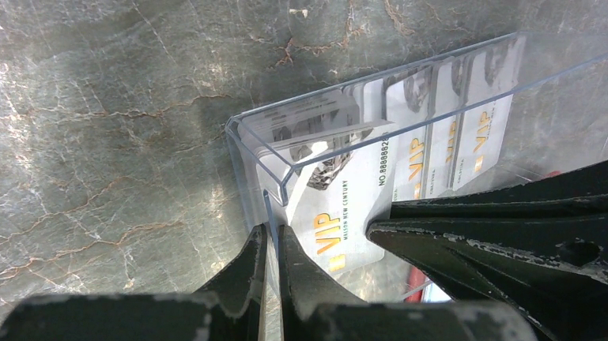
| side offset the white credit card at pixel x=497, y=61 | right: 13.7 cm |
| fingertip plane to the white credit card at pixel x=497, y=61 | 11.2 cm |
